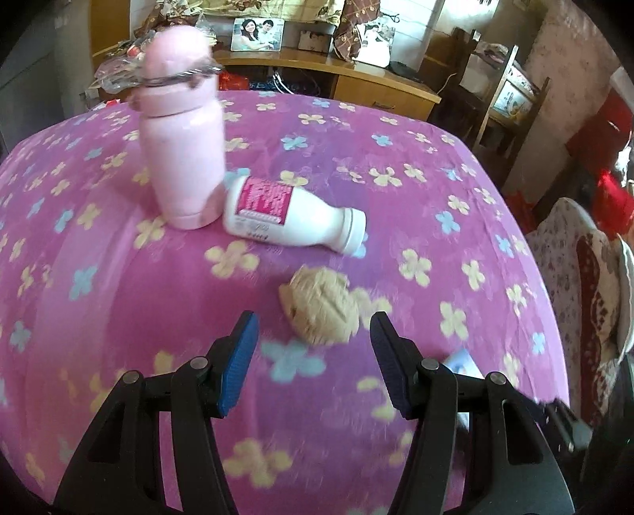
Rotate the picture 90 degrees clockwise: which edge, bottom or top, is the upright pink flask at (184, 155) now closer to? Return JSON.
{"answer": "top"}
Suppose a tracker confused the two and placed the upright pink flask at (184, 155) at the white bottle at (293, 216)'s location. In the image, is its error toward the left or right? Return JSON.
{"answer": "right"}
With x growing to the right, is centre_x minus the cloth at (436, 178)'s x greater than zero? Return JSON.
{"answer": "no"}
